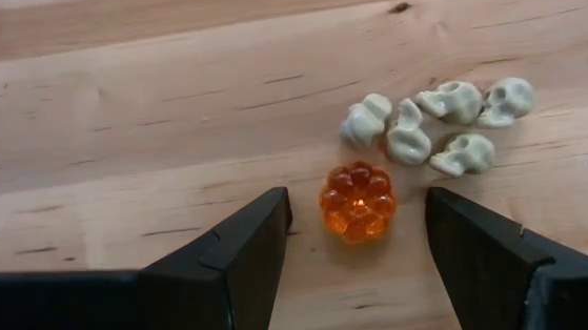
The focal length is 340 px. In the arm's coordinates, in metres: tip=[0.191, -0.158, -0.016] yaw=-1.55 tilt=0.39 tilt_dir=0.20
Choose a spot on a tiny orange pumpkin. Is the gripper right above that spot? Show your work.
Tiny orange pumpkin: pixel (356, 202)
Going straight down, the gripper lands at: (361, 198)
Gap right in the image ≈ -0.002 m
Gap up in the image ≈ 0.000 m
Image right, in the arm's axes = (cos(yaw), sin(yaw)) = (cos(-1.55), sin(-1.55)) = (0.021, -1.000)
Image up, in the arm's axes = (-sin(yaw), cos(yaw)) = (1.000, 0.021)
Move = gap right · image right + gap up · image up = -0.002 · (0.021, -1.000) + 0.000 · (1.000, 0.021) = (0.000, 0.002) m
Goal = tip + move = (0.191, -0.158) + (0.000, 0.002) = (0.191, -0.156) m
Length of the move = √(0.000² + 0.002²) = 0.002 m
Lined up (within 0.02 m)? 0.002 < 0.02, so yes
